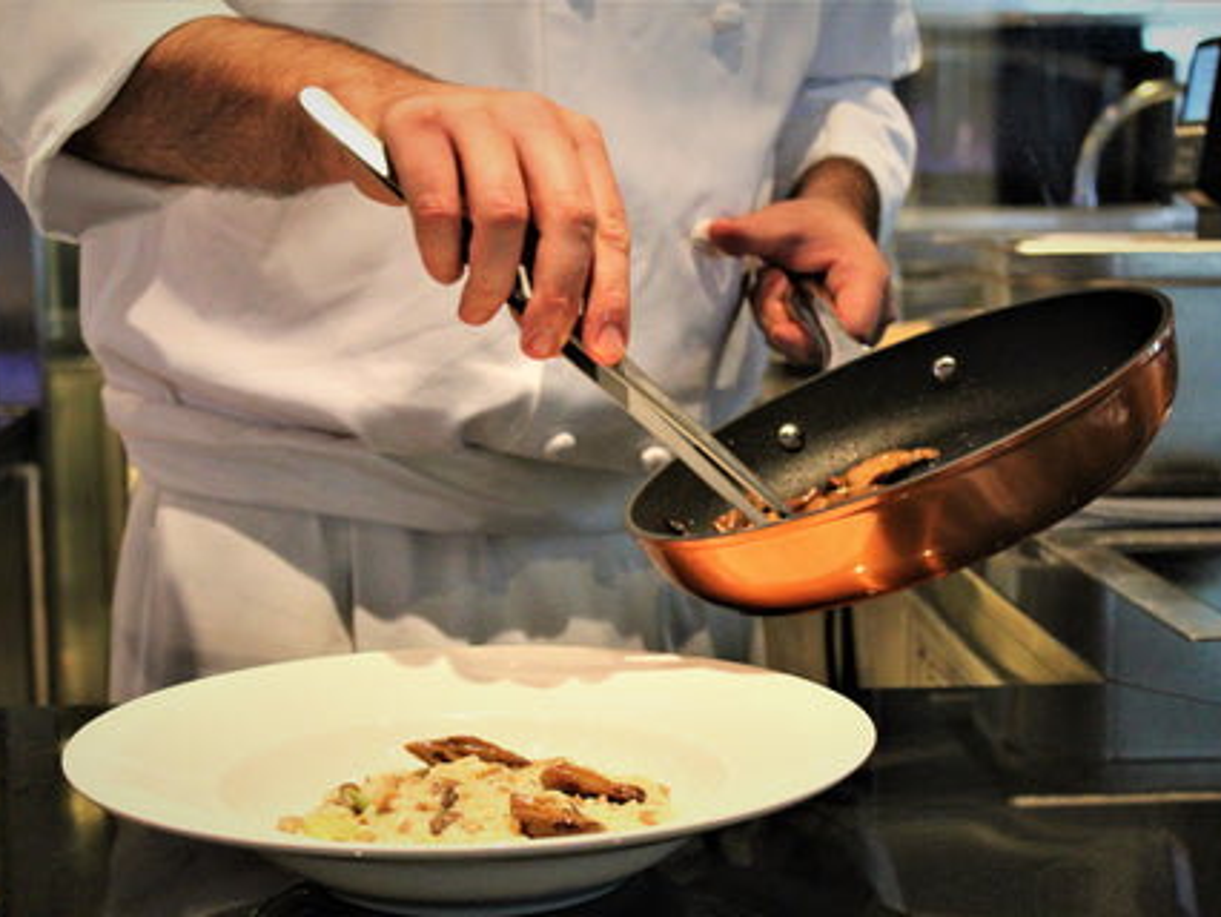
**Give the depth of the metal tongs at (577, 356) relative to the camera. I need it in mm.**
roughly 1085 mm

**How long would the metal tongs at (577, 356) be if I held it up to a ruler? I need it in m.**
roughly 0.26 m

